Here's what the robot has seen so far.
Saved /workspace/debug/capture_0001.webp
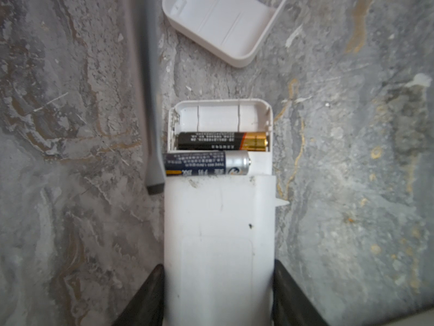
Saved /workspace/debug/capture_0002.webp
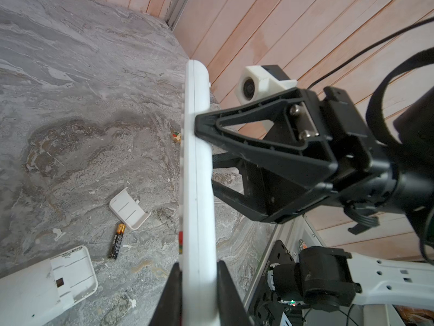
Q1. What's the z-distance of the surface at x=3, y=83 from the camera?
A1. 0.223 m

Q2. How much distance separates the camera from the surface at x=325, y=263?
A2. 0.326 m

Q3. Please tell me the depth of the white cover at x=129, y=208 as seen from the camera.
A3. 0.264 m

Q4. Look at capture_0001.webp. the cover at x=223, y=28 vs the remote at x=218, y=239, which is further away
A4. The cover

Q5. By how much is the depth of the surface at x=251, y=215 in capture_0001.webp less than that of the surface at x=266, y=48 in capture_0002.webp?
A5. 0.492 m

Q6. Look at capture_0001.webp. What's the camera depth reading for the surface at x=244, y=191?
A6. 0.081 m

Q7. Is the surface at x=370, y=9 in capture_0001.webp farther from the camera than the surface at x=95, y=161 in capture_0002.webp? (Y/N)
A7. N

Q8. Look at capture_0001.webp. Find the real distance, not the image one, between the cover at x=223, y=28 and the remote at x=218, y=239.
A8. 0.102 m

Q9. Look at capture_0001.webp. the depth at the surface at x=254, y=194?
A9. 0.081 m

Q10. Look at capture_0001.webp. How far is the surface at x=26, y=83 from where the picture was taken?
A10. 0.118 m

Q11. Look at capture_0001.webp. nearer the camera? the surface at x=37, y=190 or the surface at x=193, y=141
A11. The surface at x=193, y=141

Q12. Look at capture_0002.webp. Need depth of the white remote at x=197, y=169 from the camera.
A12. 0.101 m

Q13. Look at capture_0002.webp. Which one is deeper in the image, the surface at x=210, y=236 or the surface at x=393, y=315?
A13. The surface at x=393, y=315

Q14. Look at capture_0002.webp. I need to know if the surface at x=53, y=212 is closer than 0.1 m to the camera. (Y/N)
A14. N

